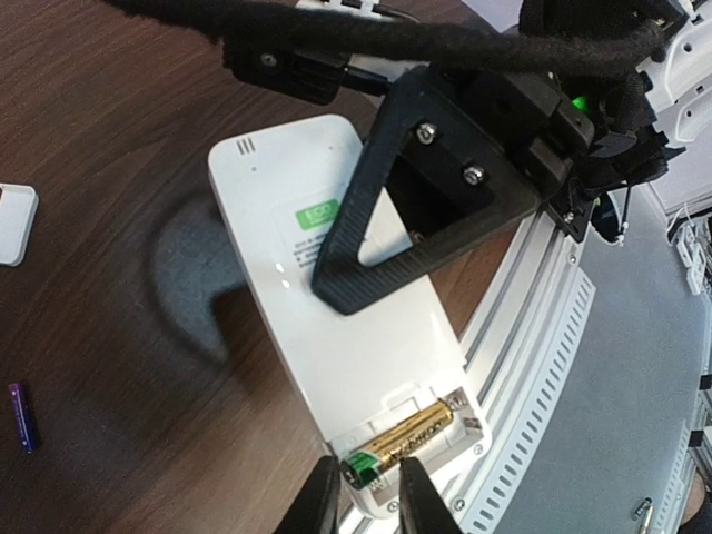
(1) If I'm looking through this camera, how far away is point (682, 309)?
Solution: around 19.0 in
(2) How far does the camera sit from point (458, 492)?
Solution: around 10.0 in
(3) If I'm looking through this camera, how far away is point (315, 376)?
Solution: around 4.2 in
